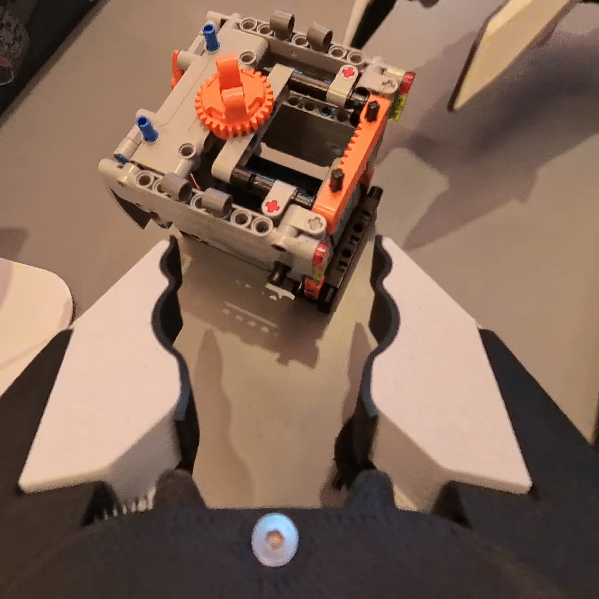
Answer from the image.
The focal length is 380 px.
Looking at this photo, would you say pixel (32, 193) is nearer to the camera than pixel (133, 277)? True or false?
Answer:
false
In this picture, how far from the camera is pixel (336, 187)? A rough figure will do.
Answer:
~13 centimeters
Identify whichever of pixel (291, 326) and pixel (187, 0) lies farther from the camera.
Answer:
pixel (187, 0)
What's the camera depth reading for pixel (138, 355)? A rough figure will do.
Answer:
~8 centimeters
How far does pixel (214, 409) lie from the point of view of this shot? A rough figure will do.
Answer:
~20 centimeters
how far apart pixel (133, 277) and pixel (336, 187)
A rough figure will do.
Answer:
~7 centimeters
